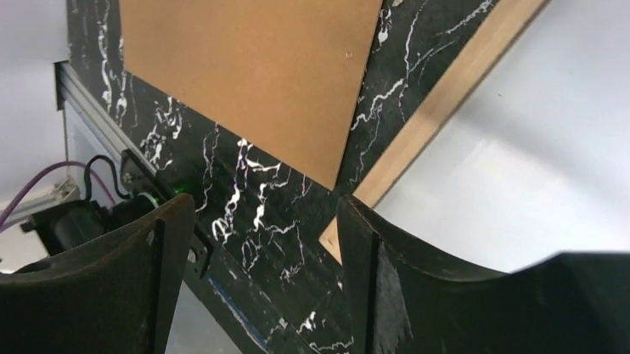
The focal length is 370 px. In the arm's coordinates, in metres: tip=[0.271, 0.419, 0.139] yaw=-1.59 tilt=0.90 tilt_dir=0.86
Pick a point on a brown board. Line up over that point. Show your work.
Brown board: at (248, 24)
Spot straight below the gripper: (382, 148)
Error right in the picture ≈ -0.126 m
Error up in the picture ≈ 0.070 m
Picture right, in the arm's axes = (cos(yaw), sin(yaw)) = (cos(-1.59), sin(-1.59)) = (-0.019, -1.000)
Picture up, in the arm's axes = (-sin(yaw), cos(yaw)) = (1.000, -0.019)
Move = error right × picture right + error up × picture up = -0.126 × (-0.019, -1.000) + 0.070 × (1.000, -0.019) = (0.072, 0.125) m
Goal = tip + move = (0.271, 0.419) + (0.072, 0.125) = (0.343, 0.544) m
Length of the move = √(0.072² + 0.125²) = 0.144 m
Lined up already (within 0.02 m)? 0.144 ≥ 0.02, so no
